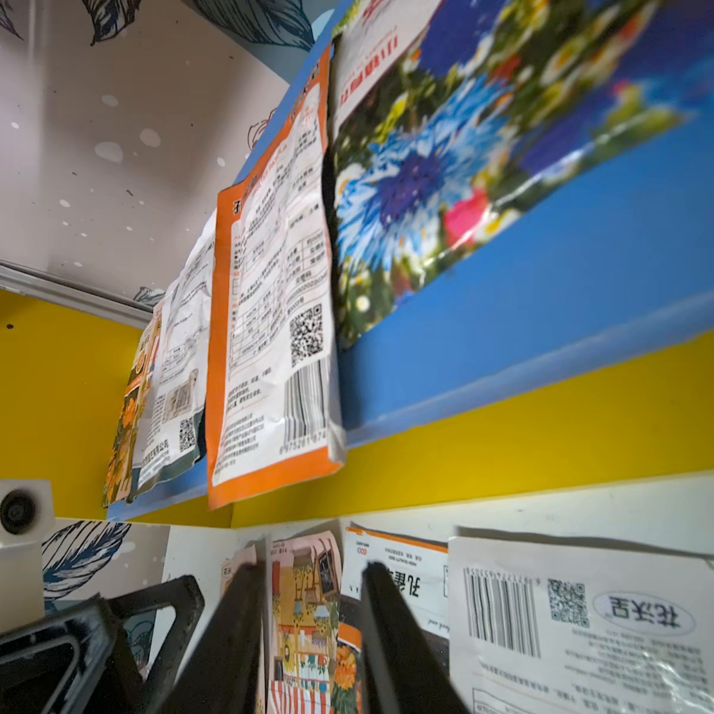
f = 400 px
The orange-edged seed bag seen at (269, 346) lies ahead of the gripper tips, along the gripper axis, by 0.069 meters.
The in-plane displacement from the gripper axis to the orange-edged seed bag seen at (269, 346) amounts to 0.014 meters to the left and 0.025 meters up.
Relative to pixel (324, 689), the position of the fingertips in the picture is higher.
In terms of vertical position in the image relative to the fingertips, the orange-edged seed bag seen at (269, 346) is further up.
